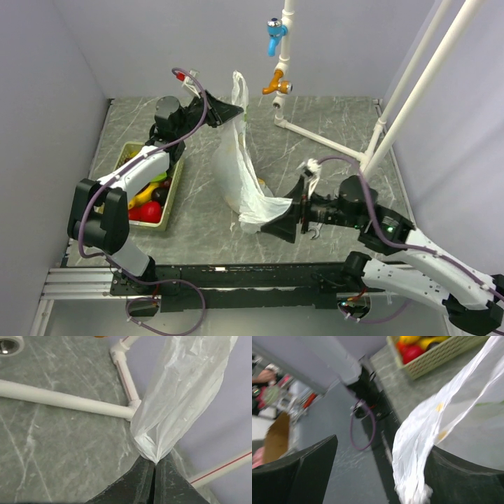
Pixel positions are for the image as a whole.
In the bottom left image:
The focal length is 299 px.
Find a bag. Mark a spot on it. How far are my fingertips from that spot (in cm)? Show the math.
Where the fingertips would meet: pixel (158, 453), depth ≈ 14.9 cm
Bag: pixel (193, 354), depth ≈ 12.6 cm
Ahead = object depth - fingertip depth = 12.6 - 14.9 = -2.3 cm
Right of the fingertips ≈ 1.5 cm
Down from the fingertips ≈ -4.4 cm
Total distance = sqrt(ahead^2 + right^2 + down^2) = sqrt((-2.3)^2 + 1.5^2 + (-4.4)^2) = 5.2 cm
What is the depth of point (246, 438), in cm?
77.2
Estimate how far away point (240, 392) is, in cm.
73.7
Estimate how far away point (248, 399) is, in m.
0.736
